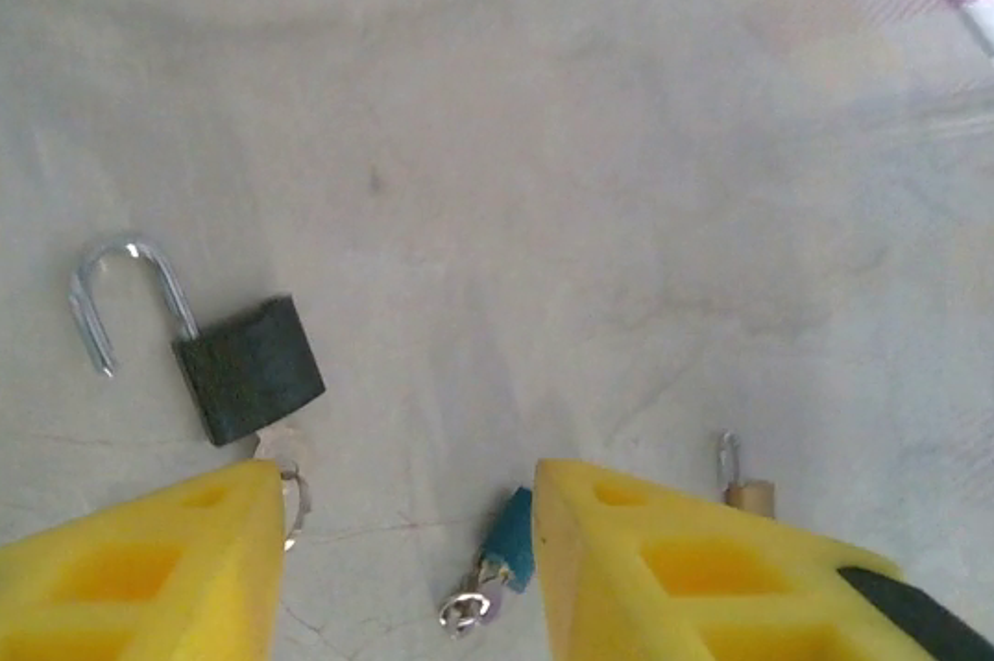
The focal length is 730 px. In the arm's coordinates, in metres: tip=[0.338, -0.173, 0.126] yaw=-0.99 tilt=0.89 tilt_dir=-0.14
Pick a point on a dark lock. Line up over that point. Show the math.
Dark lock: at (250, 368)
Going straight down, the gripper lands at: (132, 430)
Error right in the image: about 0.024 m
Error up in the image: about 0.014 m
Image right, in the arm's axes = (cos(yaw), sin(yaw)) = (cos(-0.99), sin(-0.99)) = (0.549, -0.836)
Image up, in the arm's axes = (-sin(yaw), cos(yaw)) = (0.836, 0.549)
Move = error right * image right + error up * image up = 0.024 * (0.549, -0.836) + 0.014 * (0.836, 0.549) = (0.025, -0.012) m
New position = tip + move = (0.338, -0.173) + (0.025, -0.012) = (0.363, -0.185) m
Length of the move = sqrt(0.025^2 + (-0.012)^2) = 0.028 m
Already lined up (within 0.02 m)? 0.028 >= 0.02, so no
